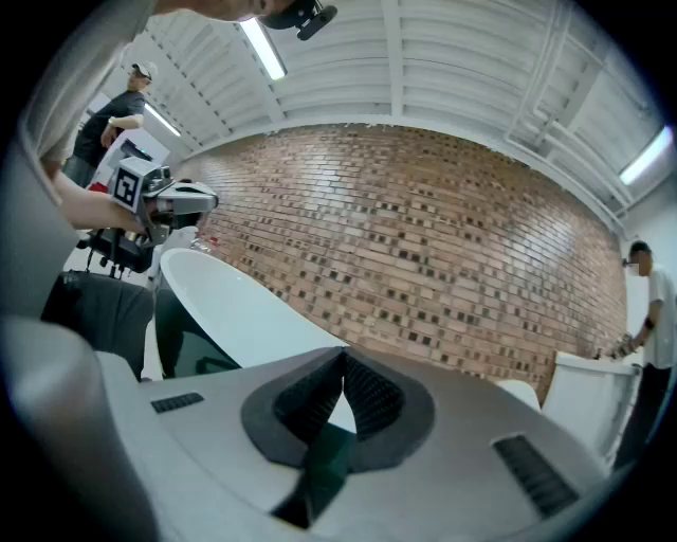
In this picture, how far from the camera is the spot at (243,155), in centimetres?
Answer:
178.9
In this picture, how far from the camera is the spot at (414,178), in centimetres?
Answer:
100.9
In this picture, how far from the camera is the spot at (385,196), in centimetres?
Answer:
102.2
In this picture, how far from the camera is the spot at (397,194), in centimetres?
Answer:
100.5
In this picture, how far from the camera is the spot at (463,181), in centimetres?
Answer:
91.0
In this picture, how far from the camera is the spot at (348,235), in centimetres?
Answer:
100.9
